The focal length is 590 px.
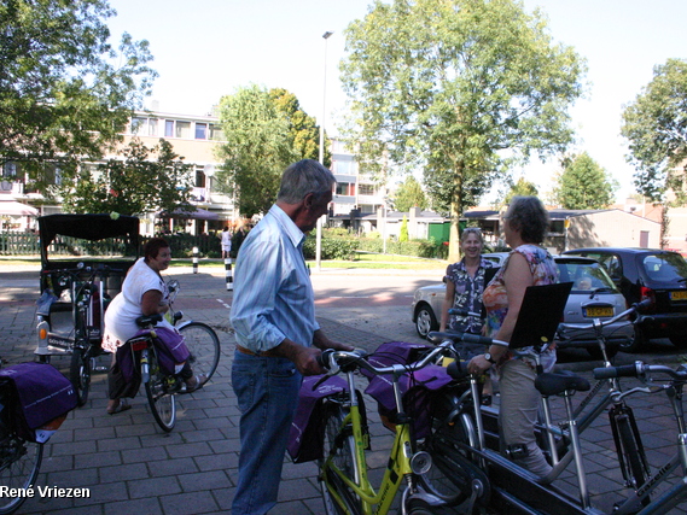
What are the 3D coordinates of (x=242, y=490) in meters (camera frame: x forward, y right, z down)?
(2.71, -0.47, 1.07)

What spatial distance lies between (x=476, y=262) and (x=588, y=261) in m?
3.66

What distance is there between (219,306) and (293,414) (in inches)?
418

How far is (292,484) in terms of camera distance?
13.0 feet

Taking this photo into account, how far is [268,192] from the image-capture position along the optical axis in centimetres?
4057

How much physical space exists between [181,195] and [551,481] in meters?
26.9

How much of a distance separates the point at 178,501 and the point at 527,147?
28438 millimetres

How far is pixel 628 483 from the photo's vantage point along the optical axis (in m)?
3.37

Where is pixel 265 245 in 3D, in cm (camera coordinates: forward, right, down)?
(257, -34, -5)

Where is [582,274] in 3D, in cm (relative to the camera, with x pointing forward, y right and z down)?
(814, 336, 24)

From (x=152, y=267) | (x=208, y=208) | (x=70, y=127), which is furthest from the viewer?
(x=208, y=208)

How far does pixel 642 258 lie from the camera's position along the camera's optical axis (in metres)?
8.99

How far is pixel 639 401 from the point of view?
240 inches

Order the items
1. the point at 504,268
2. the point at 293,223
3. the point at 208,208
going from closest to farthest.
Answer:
1. the point at 293,223
2. the point at 504,268
3. the point at 208,208

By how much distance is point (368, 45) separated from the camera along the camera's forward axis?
3047cm

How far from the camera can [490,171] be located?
3222 centimetres

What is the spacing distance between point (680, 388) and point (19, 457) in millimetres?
3478

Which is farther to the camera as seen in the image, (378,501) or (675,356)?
(675,356)

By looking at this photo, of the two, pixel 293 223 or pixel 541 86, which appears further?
pixel 541 86

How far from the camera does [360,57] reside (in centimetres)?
3110

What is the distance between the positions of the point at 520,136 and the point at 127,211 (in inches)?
759

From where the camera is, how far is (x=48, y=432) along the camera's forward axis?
3.40 meters

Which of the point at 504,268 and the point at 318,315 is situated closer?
the point at 504,268
